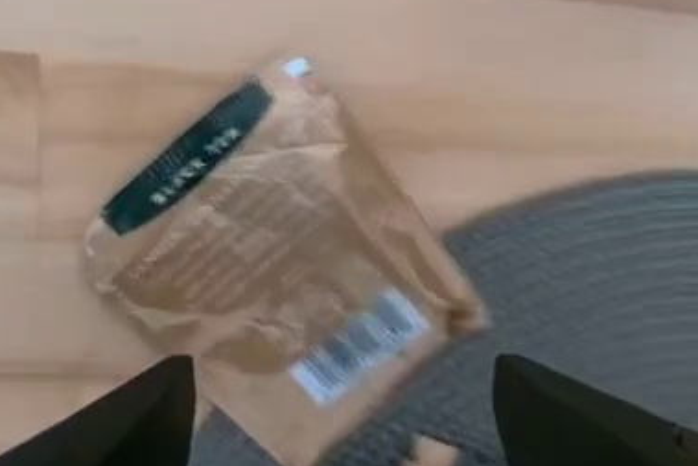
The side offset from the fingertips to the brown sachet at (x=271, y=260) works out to 1.5 centimeters to the left.
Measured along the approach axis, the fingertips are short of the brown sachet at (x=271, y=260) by 2.8 centimeters.
